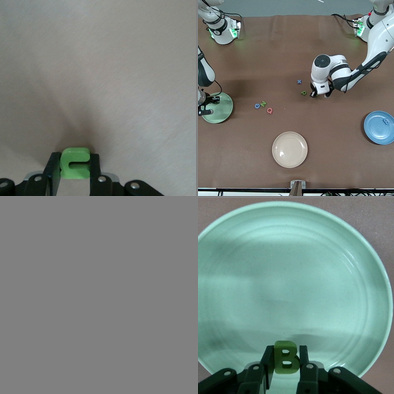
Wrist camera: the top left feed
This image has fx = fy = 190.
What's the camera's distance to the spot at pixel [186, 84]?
around 16.0cm
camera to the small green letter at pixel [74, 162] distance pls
around 15.4cm
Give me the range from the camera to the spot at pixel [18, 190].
around 11.0cm
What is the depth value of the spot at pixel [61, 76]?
around 15.0cm
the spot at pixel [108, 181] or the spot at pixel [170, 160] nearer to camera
the spot at pixel [108, 181]
